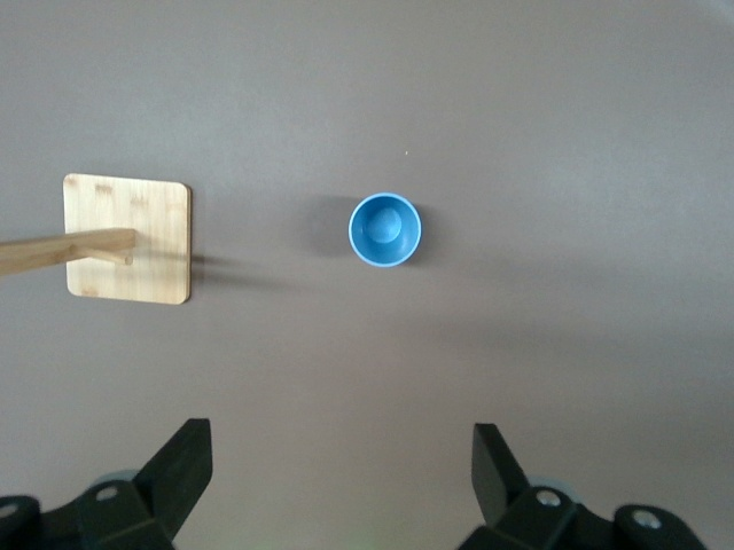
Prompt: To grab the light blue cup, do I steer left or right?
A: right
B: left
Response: A

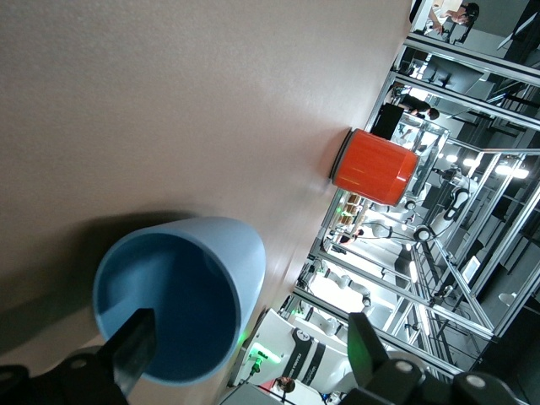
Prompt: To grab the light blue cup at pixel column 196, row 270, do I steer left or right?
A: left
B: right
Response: A

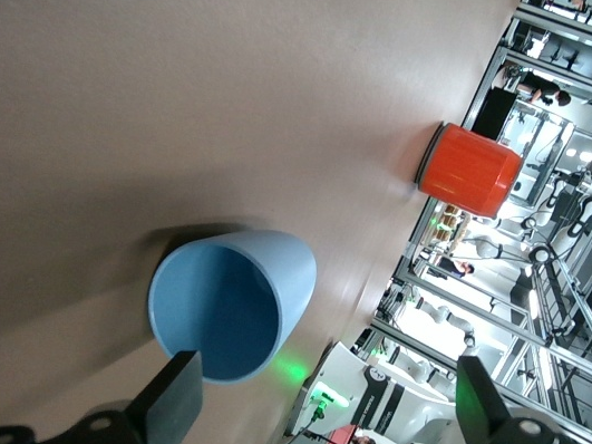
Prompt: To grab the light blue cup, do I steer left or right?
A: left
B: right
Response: A

